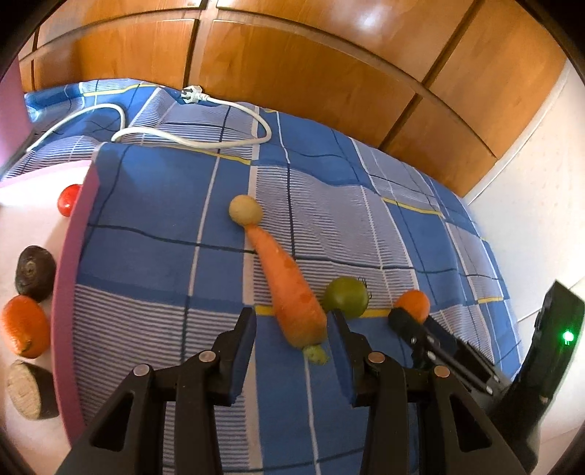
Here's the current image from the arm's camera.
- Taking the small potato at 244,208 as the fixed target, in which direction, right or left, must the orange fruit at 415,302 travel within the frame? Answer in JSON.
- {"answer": "left"}
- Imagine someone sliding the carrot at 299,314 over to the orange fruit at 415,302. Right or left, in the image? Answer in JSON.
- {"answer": "right"}
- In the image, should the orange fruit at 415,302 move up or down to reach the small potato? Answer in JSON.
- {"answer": "up"}
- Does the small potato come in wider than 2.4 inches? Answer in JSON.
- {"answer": false}
